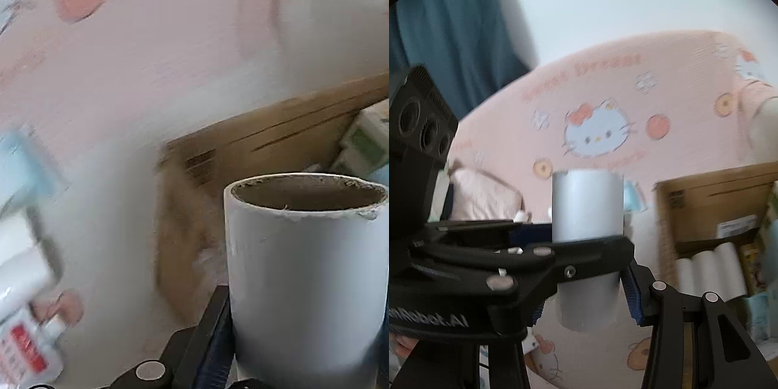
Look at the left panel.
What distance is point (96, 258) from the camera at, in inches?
15.0

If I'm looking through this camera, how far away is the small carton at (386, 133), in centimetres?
30.0

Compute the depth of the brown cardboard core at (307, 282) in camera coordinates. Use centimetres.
8.9

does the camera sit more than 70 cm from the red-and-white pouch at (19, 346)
nope

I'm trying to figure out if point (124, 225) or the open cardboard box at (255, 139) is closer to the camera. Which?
open cardboard box at (255, 139)

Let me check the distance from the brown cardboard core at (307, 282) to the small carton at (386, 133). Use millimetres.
260

